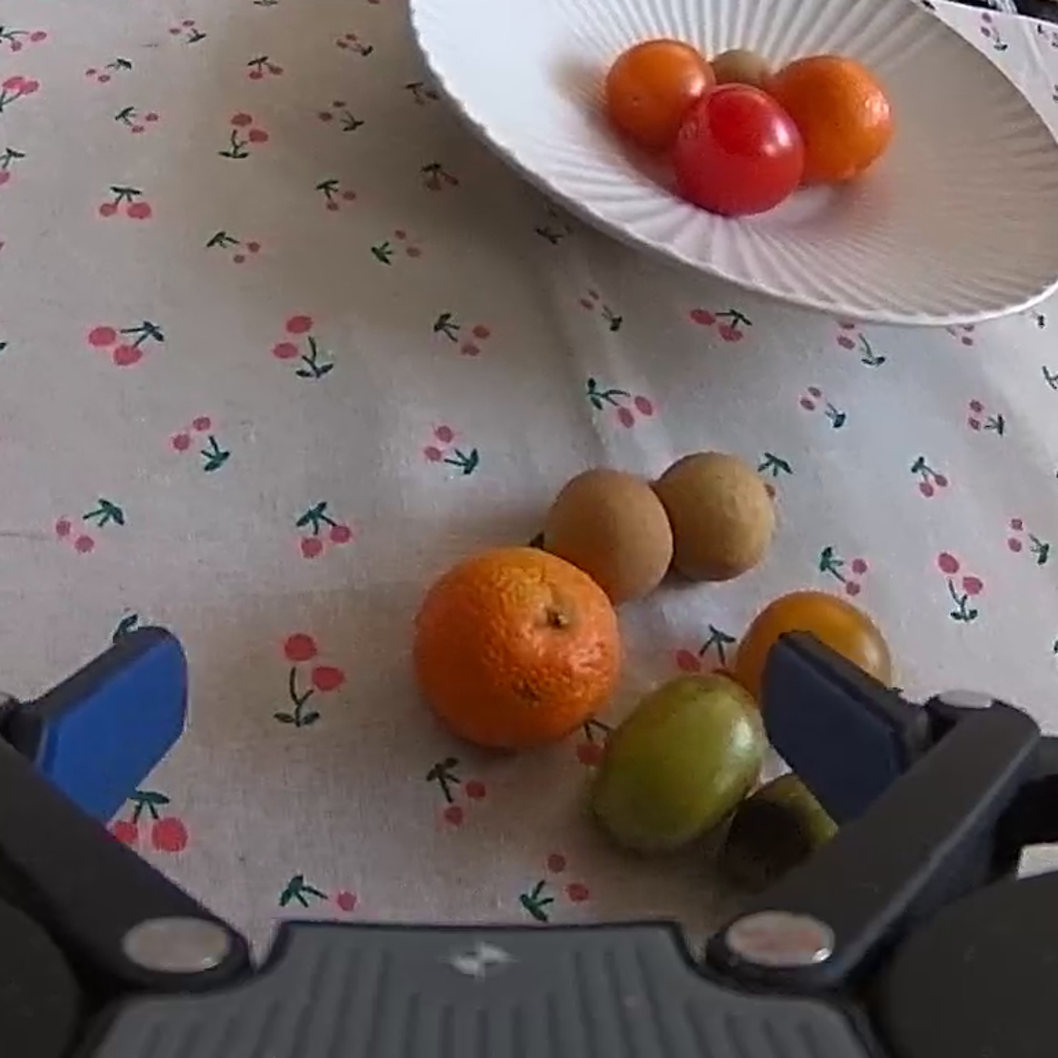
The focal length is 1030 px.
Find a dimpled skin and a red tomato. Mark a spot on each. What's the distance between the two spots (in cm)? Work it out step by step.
Dimpled skin: at (517, 641), depth ≈ 17.2 cm
Red tomato: at (739, 149), depth ≈ 27.5 cm
Offset across the image ≈ 13.0 cm
Depth offset = 27.5 - 17.2 = 10.3 cm
Distance = sqrt(offset across the image^2 + depth offset^2) = sqrt(13.0^2 + 10.3^2) = 16.6 cm
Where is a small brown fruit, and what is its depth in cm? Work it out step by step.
Location: (609, 529)
Edges: (561, 489), (666, 569)
Size in pixels = sqrt((666 - 561)^2 + (569 - 489)^2) = 132 px
Physical size ≈ 2.7 cm
Distance = focal length * physical size / size in pixels = 1030 * 2.7 / 132 = 21.1 cm
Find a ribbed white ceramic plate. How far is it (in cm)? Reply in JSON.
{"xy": [960, 223], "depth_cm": 28.7}
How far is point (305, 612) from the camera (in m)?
0.200
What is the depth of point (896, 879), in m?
0.067
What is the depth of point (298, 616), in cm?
19.9
